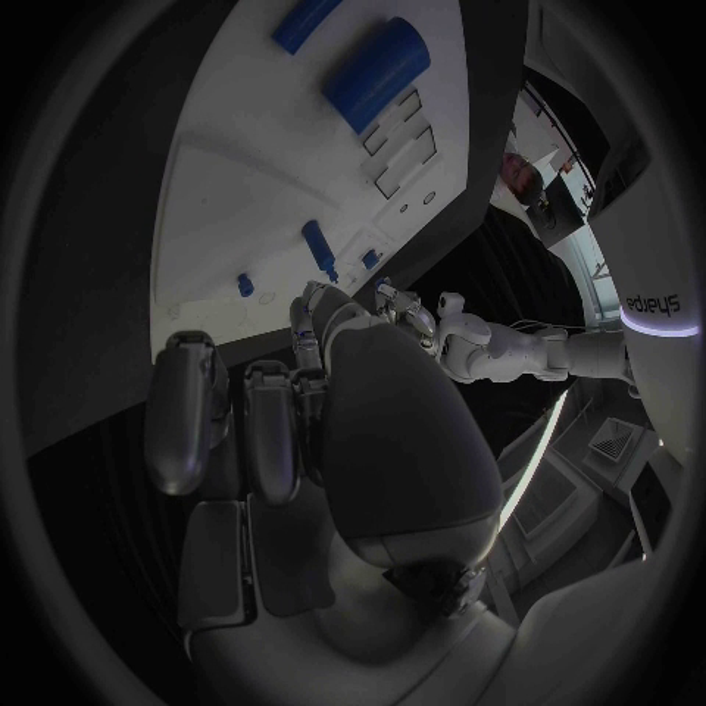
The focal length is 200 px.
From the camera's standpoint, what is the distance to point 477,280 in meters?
1.062

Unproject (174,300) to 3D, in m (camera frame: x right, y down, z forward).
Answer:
(-0.144, -0.034, 0.123)

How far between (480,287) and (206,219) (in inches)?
53.66

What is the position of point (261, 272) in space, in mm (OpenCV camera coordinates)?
(-87, -63, 179)

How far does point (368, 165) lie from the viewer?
14.5 cm

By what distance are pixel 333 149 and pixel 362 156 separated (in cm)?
3.4

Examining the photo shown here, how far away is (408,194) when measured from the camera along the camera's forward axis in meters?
0.218

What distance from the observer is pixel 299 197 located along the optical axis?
5.29 inches

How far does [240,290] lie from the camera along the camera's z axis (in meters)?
0.161

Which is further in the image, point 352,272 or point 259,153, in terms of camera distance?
point 352,272

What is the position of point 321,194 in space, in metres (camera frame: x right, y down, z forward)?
(-0.024, -0.113, 0.155)

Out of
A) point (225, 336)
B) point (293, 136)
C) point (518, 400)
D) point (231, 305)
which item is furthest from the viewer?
point (518, 400)

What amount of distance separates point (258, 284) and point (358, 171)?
136mm

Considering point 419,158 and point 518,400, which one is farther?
point 518,400

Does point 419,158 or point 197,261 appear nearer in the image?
point 197,261

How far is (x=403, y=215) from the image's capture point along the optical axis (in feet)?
0.859

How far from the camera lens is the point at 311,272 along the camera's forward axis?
0.253 m

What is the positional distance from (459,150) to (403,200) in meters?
0.100

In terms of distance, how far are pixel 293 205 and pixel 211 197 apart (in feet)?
0.214

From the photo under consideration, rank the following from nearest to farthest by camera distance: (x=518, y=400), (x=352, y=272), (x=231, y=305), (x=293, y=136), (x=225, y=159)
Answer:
(x=225, y=159), (x=293, y=136), (x=231, y=305), (x=352, y=272), (x=518, y=400)

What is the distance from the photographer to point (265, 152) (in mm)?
97

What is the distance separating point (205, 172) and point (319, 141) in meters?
0.082

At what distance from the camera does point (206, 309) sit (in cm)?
18.3
